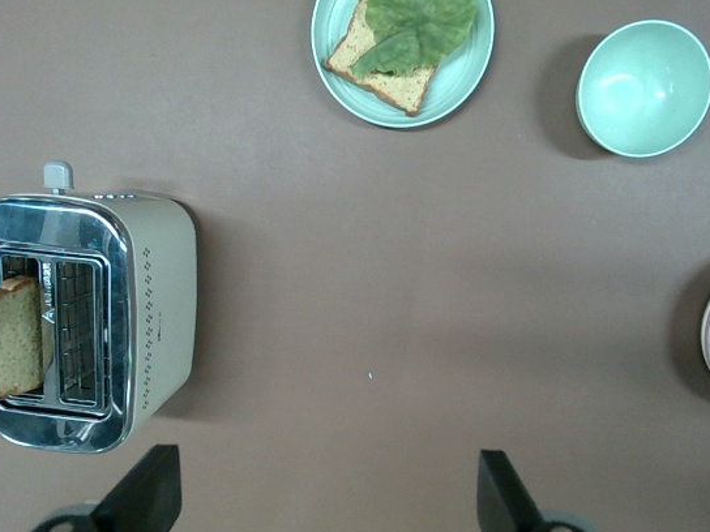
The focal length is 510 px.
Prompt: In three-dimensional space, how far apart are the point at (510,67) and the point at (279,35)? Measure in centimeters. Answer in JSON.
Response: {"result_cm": 26.5}

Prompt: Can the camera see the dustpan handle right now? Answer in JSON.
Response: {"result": false}

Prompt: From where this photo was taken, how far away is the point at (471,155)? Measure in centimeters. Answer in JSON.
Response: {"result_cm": 59.2}

